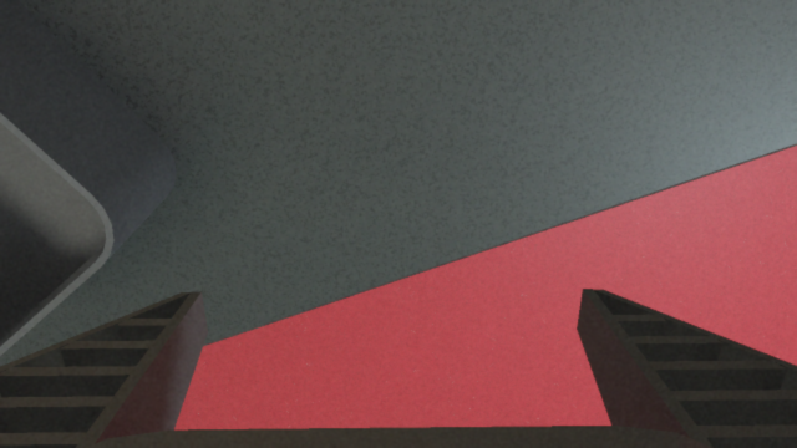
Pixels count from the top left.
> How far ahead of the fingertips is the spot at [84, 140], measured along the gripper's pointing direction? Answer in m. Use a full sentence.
Along where the gripper points, the separation between its tips and the spot at [84, 140] is 0.101 m.
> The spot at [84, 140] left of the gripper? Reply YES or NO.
YES
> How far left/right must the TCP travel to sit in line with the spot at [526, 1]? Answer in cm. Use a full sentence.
Seen from the wrist camera, the spot at [526, 1] is offset from the fingertips by 4.5 cm to the right.
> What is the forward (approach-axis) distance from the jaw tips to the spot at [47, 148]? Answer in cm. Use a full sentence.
In the pointing direction, the distance still to close between the jaws and the spot at [47, 148] is 8.5 cm.
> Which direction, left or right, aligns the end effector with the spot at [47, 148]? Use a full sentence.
To center on the spot at [47, 148], the arm must translate left.
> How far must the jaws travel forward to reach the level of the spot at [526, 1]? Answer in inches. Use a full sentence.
The remaining forward travel before the fingers are even with the spot at [526, 1] is 5.3 in.
